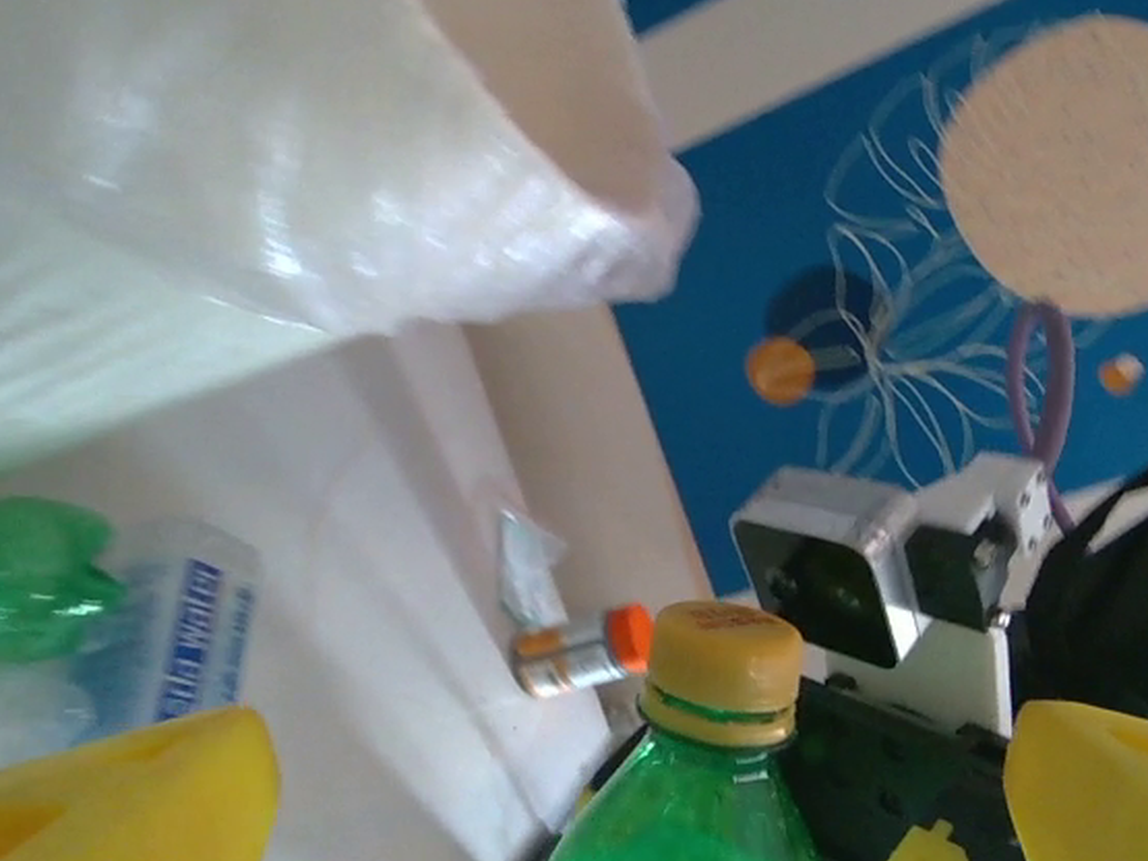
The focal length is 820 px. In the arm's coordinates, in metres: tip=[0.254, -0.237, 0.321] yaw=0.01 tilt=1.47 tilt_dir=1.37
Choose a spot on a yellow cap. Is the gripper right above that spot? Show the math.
Yellow cap: pixel (722, 667)
Where the gripper would land: left of the picture
Gap right in the picture ≈ 0.043 m
Gap up in the picture ≈ 0.040 m
Picture right, in the arm's axes = (cos(yaw), sin(yaw)) = (cos(0.01), sin(0.01)) = (1.000, 0.010)
Picture up, in the arm's axes = (-sin(yaw), cos(yaw)) = (-0.010, 1.000)
Move = gap right × picture right + gap up × picture up = 0.043 × (1.000, 0.010) + 0.040 × (-0.010, 1.000) = (0.043, 0.040) m
New position = tip + move = (0.254, -0.237) + (0.043, 0.040) = (0.297, -0.197) m
Length of the move = √(0.043² + 0.040²) = 0.059 m
Lined up (within 0.02 m)? 0.059 ≥ 0.02, so no
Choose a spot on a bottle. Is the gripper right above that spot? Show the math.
Bottle: pixel (691, 849)
Where the gripper would land: left of the picture
Gap right in the picture ≈ 0.067 m
Gap up in the picture ≈ 0.019 m
Picture right, in the arm's axes = (cos(yaw), sin(yaw)) = (cos(0.01), sin(0.01)) = (1.000, 0.010)
Picture up, in the arm's axes = (-sin(yaw), cos(yaw)) = (-0.010, 1.000)
Move = gap right × picture right + gap up × picture up = 0.067 × (1.000, 0.010) + 0.019 × (-0.010, 1.000) = (0.067, 0.020) m
New position = tip + move = (0.254, -0.237) + (0.067, 0.020) = (0.321, -0.217) m
Length of the move = √(0.067² + 0.020²) = 0.070 m
Lined up (within 0.02 m)? 0.070 ≥ 0.02, so no
